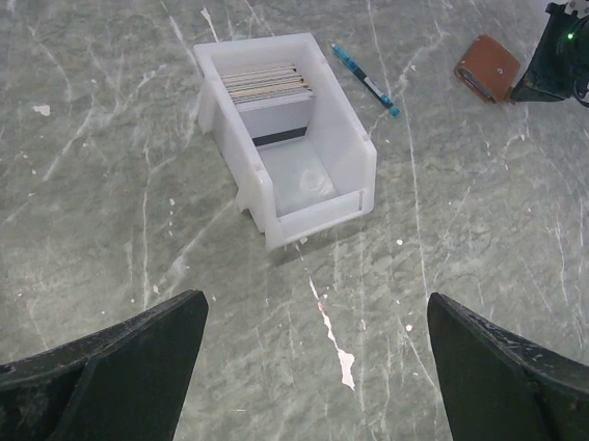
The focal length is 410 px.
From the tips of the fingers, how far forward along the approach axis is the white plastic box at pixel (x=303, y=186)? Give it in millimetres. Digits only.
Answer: 248
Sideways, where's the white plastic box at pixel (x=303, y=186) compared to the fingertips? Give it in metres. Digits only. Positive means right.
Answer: -0.03
